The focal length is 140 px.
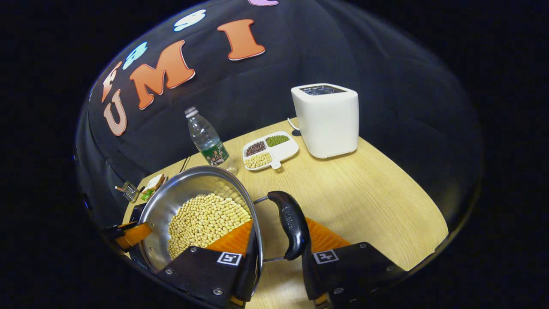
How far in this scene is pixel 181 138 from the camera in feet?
1.763

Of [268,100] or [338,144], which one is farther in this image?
[268,100]

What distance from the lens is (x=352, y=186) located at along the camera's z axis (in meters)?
0.224

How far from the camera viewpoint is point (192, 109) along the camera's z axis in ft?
0.783

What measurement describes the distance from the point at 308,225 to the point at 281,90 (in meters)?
0.564

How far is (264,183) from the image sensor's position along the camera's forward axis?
297 millimetres

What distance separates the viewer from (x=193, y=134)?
0.843ft

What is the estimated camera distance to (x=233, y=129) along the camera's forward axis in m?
0.579

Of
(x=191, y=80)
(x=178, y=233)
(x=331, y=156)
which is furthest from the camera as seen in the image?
(x=191, y=80)

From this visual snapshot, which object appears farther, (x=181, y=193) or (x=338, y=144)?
(x=338, y=144)

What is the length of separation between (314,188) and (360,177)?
98 millimetres

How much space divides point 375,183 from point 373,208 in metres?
0.062

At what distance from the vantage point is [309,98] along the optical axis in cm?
22.6

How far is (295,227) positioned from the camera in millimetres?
97

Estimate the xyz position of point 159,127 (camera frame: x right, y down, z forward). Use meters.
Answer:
(-0.549, -0.163, 0.467)

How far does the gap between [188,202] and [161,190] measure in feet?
0.215

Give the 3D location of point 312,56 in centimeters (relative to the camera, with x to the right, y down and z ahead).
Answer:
(16.0, -50.0, 42.1)

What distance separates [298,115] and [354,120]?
15.6 centimetres

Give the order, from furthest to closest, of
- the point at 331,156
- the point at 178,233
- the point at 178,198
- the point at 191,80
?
1. the point at 191,80
2. the point at 331,156
3. the point at 178,198
4. the point at 178,233

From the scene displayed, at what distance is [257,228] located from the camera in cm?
10.4

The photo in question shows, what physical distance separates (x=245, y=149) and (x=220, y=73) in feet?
1.237

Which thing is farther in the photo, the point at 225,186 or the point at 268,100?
the point at 268,100

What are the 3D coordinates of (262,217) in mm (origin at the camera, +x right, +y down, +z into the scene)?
(-23, 121, 224)
